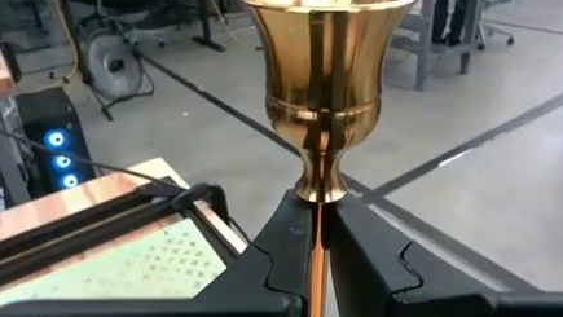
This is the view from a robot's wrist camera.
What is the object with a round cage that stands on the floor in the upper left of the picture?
It appears to be a floor fan.

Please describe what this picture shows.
A black two-fingered gripper holds a shiny gold goblet-shaped cup by its narrow lower part, with a wooden surface to the left and a grey floor marked with dark lines behind it.

I'm trying to figure out if the spot at x=165, y=186 or the spot at x=320, y=73 is closer to the camera. Which?
spot at x=320, y=73

Which is nearest the camera out of the spot at x=378, y=150 and the shiny flared gold cup seen at x=326, y=34?
shiny flared gold cup seen at x=326, y=34

Need depth of the spot at x=104, y=215 from the camera. Answer in m. Leave out the unit.
0.63

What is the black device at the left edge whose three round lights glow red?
The three round lights on the black device, which resembles a computer tower, glow blue rather than red.

The spot at x=558, y=152 — depth (m)? Leave out the unit.
2.38

